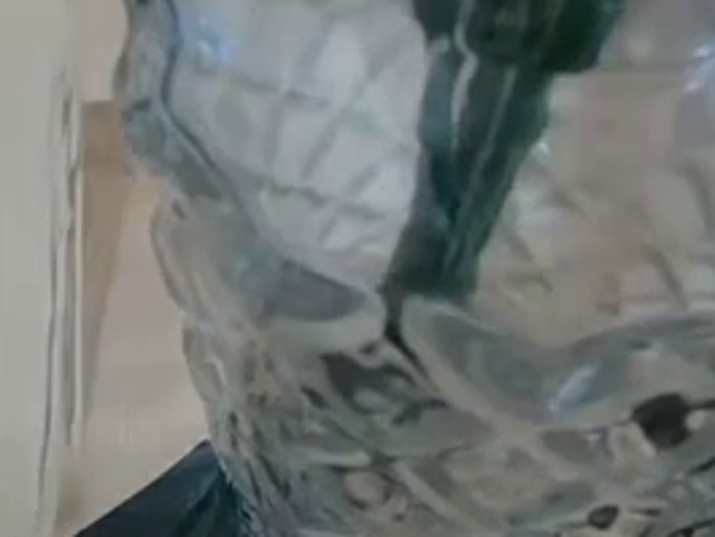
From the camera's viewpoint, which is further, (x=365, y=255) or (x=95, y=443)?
(x=95, y=443)

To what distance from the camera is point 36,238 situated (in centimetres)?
17.0

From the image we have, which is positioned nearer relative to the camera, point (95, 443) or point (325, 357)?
point (325, 357)

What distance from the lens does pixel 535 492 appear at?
6.4 centimetres

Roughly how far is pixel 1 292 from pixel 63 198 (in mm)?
24

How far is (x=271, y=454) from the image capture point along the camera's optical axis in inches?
2.77

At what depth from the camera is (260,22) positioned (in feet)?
0.208

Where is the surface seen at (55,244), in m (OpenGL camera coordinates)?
(-0.057, 0.004, -0.169)

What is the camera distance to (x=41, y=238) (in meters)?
0.170

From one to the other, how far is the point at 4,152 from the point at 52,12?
0.043 meters

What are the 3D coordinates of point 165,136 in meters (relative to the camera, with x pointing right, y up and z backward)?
(-0.013, 0.009, -0.062)

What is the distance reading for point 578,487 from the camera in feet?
0.205

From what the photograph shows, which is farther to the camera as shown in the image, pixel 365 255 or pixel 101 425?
pixel 101 425

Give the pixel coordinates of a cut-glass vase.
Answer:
(557, 381)

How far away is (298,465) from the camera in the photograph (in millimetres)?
70

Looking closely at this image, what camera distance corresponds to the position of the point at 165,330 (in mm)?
158

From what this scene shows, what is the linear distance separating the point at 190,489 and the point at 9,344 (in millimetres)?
80
